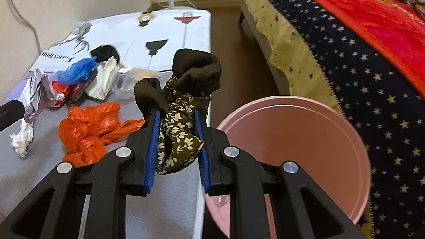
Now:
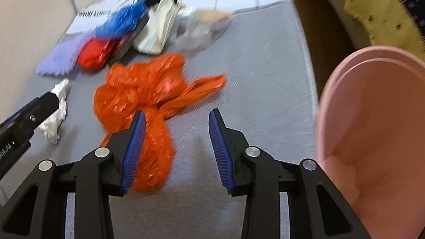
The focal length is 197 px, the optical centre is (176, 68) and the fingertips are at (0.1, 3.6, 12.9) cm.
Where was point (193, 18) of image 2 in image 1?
[129, 76]
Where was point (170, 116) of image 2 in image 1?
[108, 143]
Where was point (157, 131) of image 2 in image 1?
[99, 152]
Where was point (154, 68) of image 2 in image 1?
[99, 111]
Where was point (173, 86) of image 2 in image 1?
[110, 123]
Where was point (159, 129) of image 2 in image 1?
[101, 151]
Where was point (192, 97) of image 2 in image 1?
[122, 132]
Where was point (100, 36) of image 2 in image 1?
[62, 81]
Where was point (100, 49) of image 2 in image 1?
[61, 91]
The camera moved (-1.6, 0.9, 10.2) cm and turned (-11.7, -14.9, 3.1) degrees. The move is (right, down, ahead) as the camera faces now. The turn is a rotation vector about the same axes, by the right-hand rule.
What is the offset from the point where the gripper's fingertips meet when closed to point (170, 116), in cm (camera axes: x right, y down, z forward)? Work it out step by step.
Match in image 1: (108, 143)
Lens distortion: too large to triangulate
Depth by eye ≈ 18.1 cm
Right of the camera = (x - centre x) * depth / focal length = (170 - 176) * 18.1 / 197 = -0.6 cm
Down from the camera = (y - centre y) * depth / focal length = (116 - 68) * 18.1 / 197 = 4.4 cm
Offset = (right, down, depth) - fingertips = (-0.6, 4.4, 18.1) - (0.1, 3.6, 12.9) = (-0.7, 0.8, 5.2) cm
Between the fingers? no
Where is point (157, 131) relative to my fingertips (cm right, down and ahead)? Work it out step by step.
Match in image 1: (99, 152)
Lens distortion: too large to triangulate
Depth by eye ≈ 15.0 cm
Right of the camera ≈ -1.5 cm
Down from the camera ≈ 5.0 cm
Offset = (right, down, depth) - fingertips = (-1.5, 5.0, 15.0) - (0.1, 3.6, 12.9) = (-1.6, 1.4, 2.1) cm
Between the fingers? no
